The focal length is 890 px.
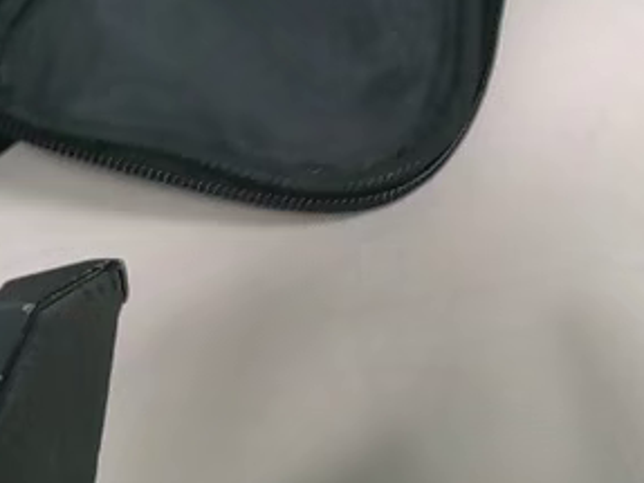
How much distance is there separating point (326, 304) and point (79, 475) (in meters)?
0.090

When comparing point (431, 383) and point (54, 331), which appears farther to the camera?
point (431, 383)

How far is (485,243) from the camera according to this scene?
0.583 feet

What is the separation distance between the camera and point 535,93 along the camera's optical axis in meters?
0.201

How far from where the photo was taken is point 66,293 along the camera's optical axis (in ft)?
0.275

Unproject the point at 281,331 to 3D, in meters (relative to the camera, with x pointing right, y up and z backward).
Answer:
(-0.008, -0.017, -0.169)

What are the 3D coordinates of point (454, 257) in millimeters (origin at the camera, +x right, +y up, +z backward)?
(26, -3, -176)

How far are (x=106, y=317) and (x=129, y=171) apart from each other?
0.101 metres

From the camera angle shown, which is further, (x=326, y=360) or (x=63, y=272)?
(x=326, y=360)

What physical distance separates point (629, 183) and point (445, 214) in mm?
39

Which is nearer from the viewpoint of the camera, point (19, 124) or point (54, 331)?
point (54, 331)

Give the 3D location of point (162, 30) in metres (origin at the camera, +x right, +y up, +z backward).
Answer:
(-0.039, 0.052, -0.218)

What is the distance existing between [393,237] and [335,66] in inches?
1.97

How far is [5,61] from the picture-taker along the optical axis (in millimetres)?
215

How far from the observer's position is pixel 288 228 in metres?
0.185

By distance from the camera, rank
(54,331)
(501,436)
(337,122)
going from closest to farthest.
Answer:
(54,331)
(501,436)
(337,122)

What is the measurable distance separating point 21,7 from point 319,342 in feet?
0.404

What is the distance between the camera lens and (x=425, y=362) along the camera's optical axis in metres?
0.162

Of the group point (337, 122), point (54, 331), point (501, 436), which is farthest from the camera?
point (337, 122)

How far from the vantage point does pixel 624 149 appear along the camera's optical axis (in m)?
0.189

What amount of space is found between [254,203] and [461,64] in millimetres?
60

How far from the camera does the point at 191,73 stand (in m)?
0.210

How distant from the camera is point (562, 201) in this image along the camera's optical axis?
0.182m
